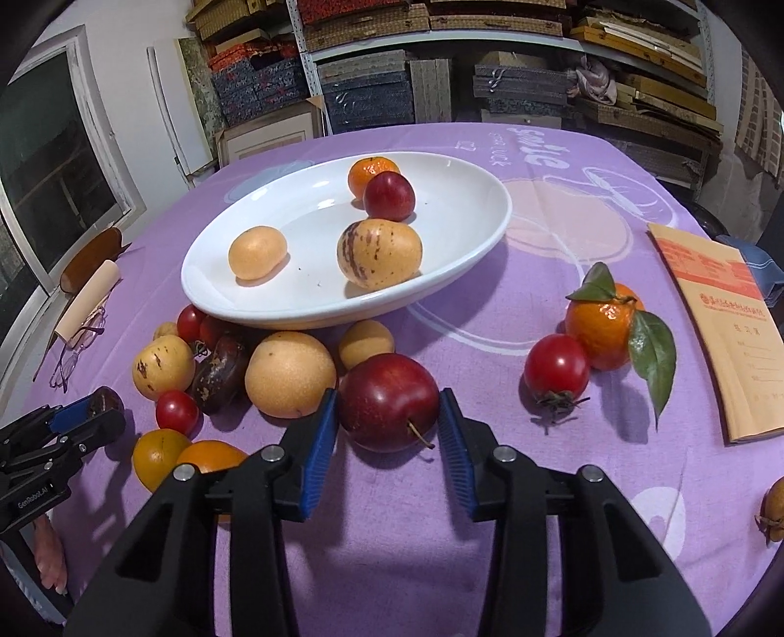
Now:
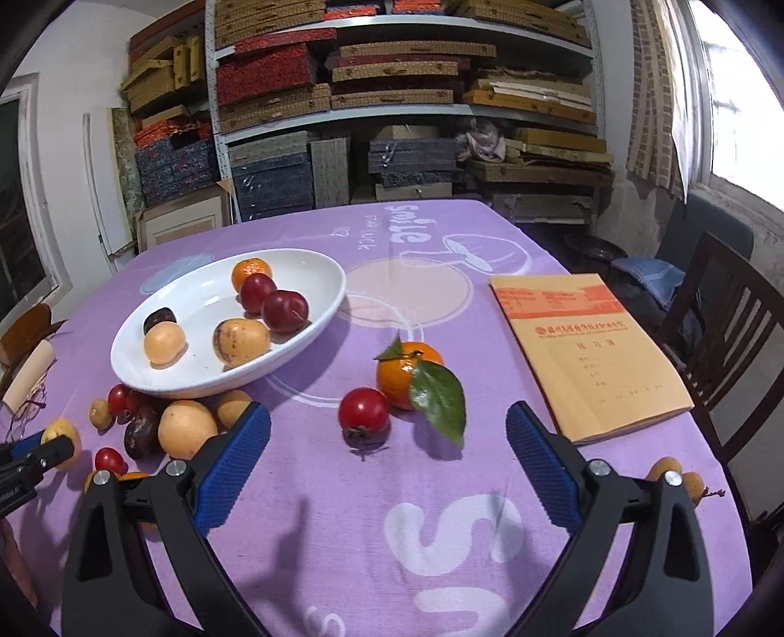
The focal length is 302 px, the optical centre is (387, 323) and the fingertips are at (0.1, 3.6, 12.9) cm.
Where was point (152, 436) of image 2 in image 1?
[235, 382]
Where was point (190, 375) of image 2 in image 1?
[295, 296]
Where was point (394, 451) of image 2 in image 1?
[584, 423]
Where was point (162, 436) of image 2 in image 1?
[253, 385]
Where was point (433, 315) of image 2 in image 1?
[600, 252]
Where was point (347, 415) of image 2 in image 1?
[543, 372]
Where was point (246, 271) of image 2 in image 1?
[368, 171]
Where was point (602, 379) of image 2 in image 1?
[755, 373]
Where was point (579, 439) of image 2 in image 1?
[739, 437]
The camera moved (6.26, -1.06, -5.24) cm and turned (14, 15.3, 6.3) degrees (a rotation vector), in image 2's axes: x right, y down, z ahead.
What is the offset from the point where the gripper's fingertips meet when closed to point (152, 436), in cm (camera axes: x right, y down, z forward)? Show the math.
In image 1: (235, 382)
Lens distortion: too large to triangulate
Depth ~ 15.4 cm
Right of the camera ~ -16.7 cm
Down from the camera ~ 8.0 cm
Offset = (right, down, depth) - fingertips = (-16.7, 8.0, 15.4) - (0.1, 3.6, 12.9) = (-16.8, 4.4, 2.5) cm
Would closing now pinch that exact spot? no
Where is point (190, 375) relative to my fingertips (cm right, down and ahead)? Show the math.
In image 1: (295, 296)
Lens distortion: too large to triangulate
Depth ~ 21.4 cm
Right of the camera ~ -16.7 cm
Down from the camera ~ 4.4 cm
Offset = (right, down, depth) - fingertips = (-16.7, 4.4, 21.4) - (0.1, 3.6, 12.9) = (-16.8, 0.8, 8.5) cm
Would closing now pinch that exact spot? no
